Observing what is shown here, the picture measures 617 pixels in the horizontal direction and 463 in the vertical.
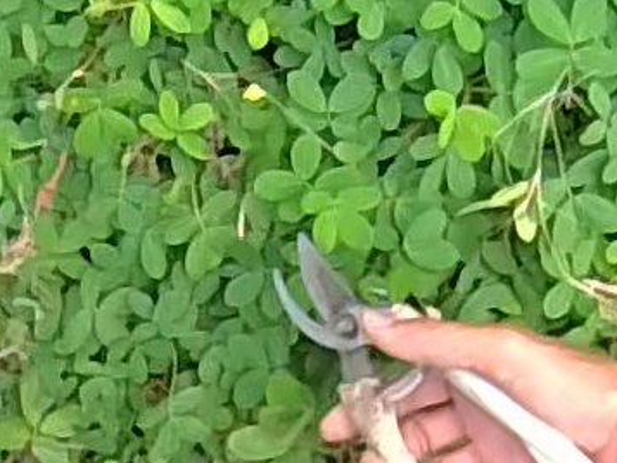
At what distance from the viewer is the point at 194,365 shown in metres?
0.594

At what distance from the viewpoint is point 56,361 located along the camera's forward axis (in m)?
0.581

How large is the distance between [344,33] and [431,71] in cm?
5.4

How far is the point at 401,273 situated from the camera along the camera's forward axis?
557 millimetres

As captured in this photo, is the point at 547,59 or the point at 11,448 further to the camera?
the point at 11,448

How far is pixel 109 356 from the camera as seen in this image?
0.580 m

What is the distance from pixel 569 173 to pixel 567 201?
0.014 meters

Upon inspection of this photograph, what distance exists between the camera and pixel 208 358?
58.2 centimetres

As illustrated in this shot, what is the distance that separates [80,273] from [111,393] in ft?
0.218

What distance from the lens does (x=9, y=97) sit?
58.3 cm

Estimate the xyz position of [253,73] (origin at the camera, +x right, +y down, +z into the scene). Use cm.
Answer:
(-3.1, -8.8, 59.1)

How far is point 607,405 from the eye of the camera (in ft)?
1.383

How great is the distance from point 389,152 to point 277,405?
142mm

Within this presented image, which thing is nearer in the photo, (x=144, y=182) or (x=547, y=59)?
(x=547, y=59)

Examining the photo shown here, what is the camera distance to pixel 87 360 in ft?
1.916

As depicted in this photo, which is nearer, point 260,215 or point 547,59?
point 547,59

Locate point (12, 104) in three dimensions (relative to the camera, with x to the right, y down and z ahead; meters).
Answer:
(-0.164, -0.070, 0.584)

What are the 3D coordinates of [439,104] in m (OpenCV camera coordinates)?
(0.063, -0.061, 0.520)

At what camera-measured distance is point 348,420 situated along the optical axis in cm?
49.6

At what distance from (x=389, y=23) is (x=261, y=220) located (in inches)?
4.88

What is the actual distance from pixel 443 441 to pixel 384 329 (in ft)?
0.248
